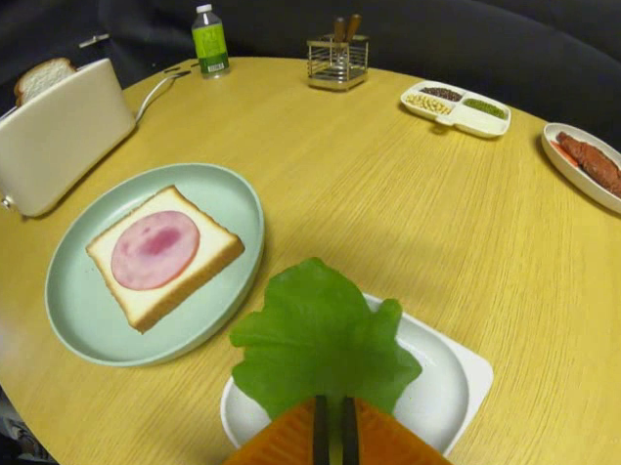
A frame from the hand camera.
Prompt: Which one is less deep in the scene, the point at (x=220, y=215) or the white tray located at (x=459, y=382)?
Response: The white tray located at (x=459, y=382)

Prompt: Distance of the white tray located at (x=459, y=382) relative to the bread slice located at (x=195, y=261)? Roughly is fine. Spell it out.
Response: Twenty centimetres

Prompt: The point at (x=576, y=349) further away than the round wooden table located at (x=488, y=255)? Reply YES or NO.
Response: NO

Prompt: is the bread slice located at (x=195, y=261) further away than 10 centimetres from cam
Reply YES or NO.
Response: YES

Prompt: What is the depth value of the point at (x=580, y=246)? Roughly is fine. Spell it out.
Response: Twenty-three centimetres

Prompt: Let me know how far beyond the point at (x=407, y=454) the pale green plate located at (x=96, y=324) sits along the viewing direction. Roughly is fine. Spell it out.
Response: Twelve centimetres

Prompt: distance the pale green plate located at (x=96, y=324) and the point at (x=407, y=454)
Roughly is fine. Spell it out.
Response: Twenty-three centimetres

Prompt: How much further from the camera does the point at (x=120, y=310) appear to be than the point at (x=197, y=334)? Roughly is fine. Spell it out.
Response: Four centimetres

